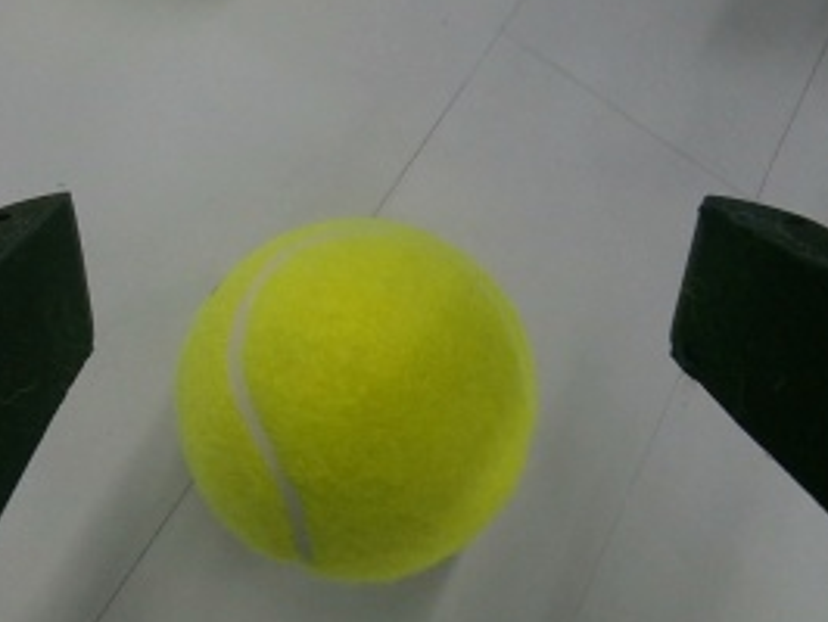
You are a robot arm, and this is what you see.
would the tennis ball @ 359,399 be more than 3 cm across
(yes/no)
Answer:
Yes
